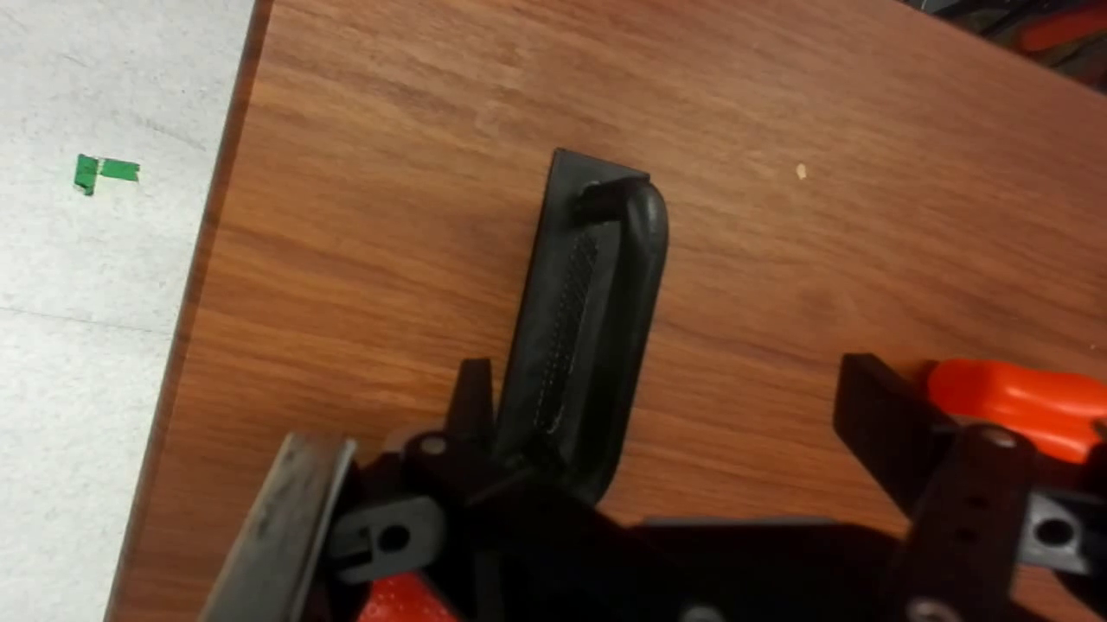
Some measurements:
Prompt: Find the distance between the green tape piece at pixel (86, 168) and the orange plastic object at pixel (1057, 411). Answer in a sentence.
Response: The actual distance between the green tape piece at pixel (86, 168) and the orange plastic object at pixel (1057, 411) is close to 39.3 inches.

